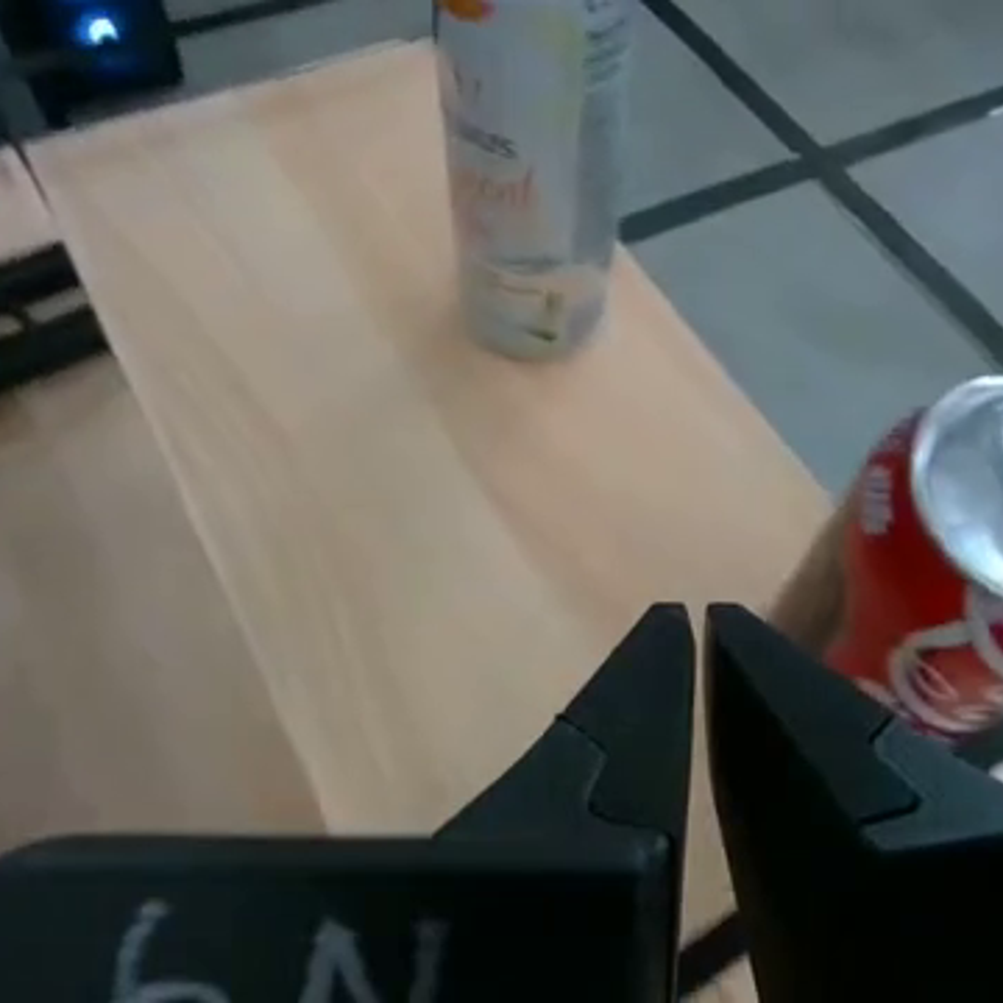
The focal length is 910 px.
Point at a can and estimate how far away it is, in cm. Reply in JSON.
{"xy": [536, 54], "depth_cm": 23.1}
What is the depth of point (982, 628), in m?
0.177
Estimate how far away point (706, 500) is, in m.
0.320
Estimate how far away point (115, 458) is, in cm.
46.7
